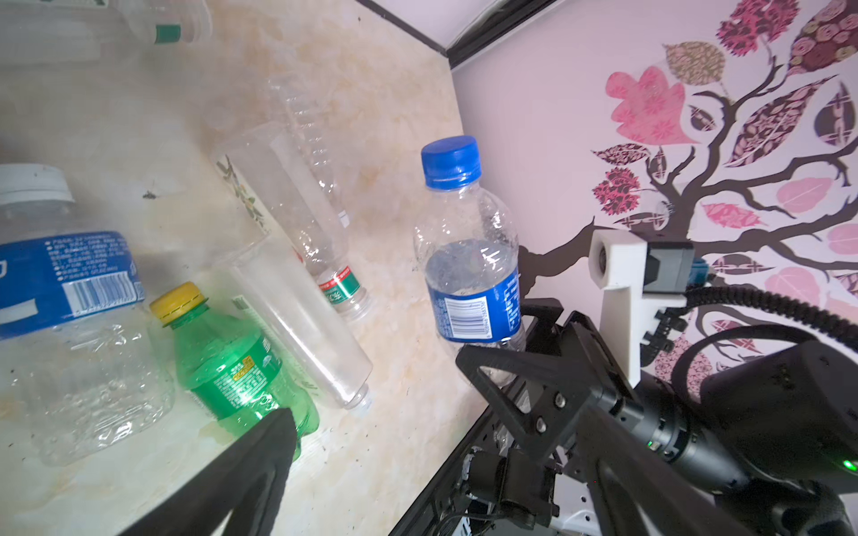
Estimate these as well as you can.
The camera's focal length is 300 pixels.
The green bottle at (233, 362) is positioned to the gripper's left.
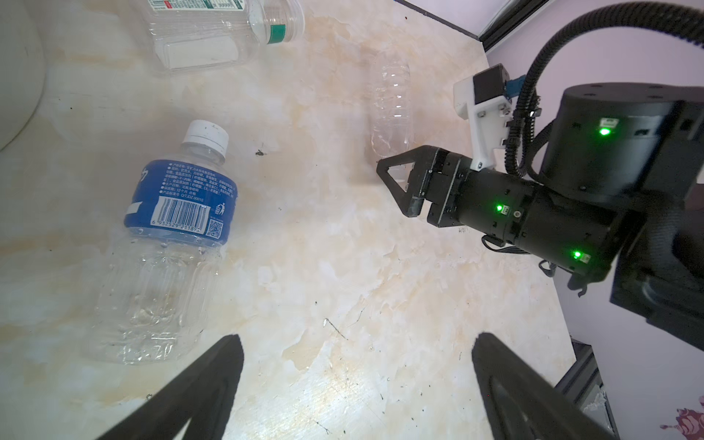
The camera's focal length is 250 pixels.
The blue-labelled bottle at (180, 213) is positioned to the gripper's left.
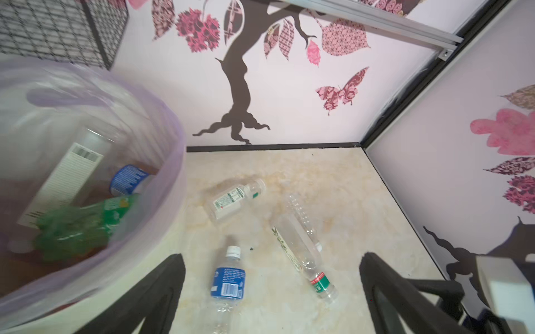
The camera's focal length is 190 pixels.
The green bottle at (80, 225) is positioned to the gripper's left.
